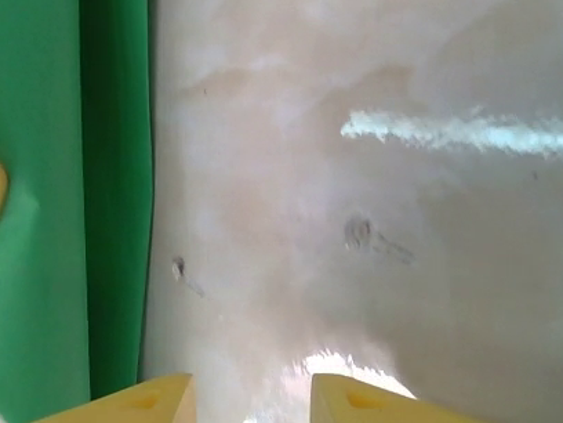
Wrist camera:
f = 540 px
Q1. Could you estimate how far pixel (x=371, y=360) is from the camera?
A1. 11 centimeters

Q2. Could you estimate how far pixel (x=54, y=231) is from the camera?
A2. 10 centimeters

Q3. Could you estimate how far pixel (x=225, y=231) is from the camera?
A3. 12 centimeters

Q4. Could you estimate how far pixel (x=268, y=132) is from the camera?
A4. 11 centimeters

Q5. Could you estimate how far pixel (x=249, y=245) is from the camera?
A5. 12 centimeters

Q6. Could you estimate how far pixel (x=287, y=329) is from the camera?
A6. 12 centimeters

